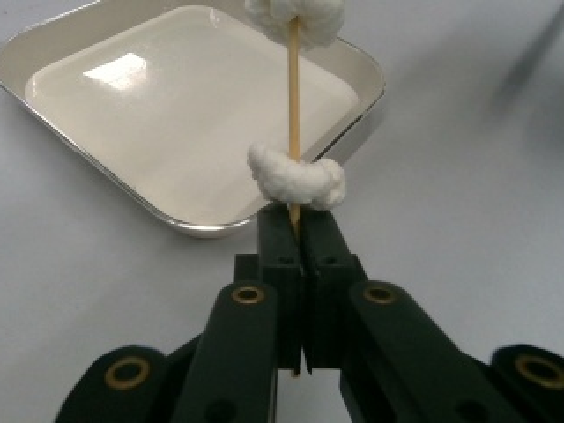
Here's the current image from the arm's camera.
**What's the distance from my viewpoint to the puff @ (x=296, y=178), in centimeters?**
7.8cm.

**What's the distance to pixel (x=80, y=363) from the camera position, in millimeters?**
117mm.

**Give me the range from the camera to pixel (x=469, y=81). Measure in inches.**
9.9in.

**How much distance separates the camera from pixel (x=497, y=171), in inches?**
8.2in.

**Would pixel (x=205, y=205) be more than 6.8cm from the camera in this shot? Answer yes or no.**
Yes.

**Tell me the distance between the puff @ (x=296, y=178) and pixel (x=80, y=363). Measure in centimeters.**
9.5cm.

